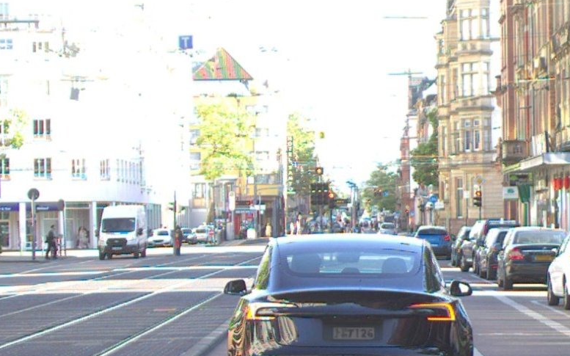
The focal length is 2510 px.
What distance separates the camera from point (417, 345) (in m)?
17.8

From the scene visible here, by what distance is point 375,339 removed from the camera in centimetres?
1779

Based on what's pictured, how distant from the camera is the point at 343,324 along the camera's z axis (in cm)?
1781

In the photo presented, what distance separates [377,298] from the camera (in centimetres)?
1773

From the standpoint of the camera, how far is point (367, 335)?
58.5ft
